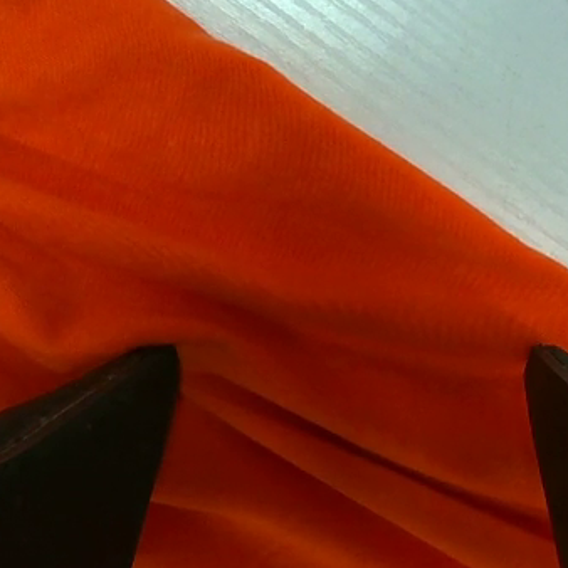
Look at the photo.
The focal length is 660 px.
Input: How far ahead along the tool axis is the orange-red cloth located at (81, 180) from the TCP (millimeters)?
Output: About 21 millimeters
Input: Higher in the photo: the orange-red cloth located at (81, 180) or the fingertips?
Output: The orange-red cloth located at (81, 180)
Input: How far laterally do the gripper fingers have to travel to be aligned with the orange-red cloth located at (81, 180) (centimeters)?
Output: Left: 5.5 centimeters
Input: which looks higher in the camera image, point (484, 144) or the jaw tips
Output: Point (484, 144)
